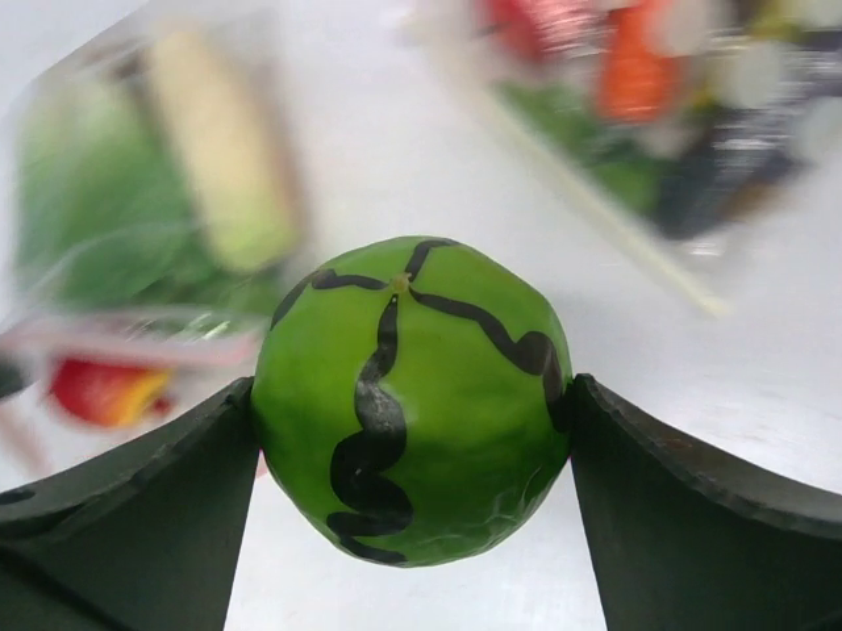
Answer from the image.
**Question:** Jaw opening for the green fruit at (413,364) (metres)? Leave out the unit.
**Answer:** 0.071

